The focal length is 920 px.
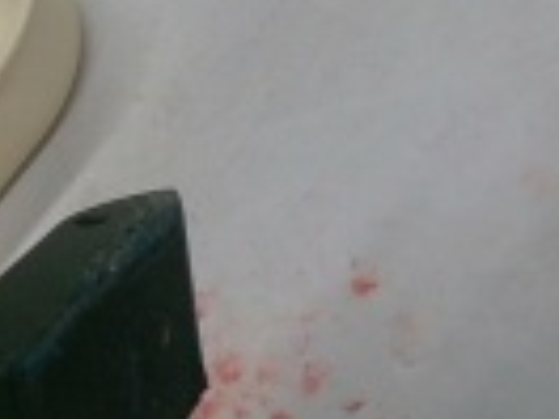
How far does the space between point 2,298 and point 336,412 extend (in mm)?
70

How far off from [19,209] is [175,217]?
10.2 cm

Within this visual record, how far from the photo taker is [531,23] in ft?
0.543

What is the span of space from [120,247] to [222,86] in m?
0.099

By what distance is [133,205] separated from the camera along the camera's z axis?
11.0 cm

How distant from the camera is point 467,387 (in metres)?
0.137

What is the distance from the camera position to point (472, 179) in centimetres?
15.5

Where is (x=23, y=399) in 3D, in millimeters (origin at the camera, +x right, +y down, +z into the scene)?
(-20, 15, 76)

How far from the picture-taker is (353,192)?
0.543 feet

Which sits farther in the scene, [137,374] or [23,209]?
[23,209]

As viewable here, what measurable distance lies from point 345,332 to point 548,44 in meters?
0.063

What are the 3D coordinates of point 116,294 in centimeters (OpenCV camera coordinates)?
(-1.5, 0.8, 9.3)

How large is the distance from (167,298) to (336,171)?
70 mm

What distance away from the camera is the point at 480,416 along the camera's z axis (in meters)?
0.134

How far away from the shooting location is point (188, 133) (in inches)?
7.54

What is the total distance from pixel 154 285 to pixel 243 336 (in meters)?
0.061

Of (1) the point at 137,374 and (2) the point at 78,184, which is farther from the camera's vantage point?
(2) the point at 78,184

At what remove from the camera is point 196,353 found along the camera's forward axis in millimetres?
114

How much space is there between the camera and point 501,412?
133 mm

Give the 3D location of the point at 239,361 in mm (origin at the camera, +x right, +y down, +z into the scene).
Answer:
(-6, 26, 160)
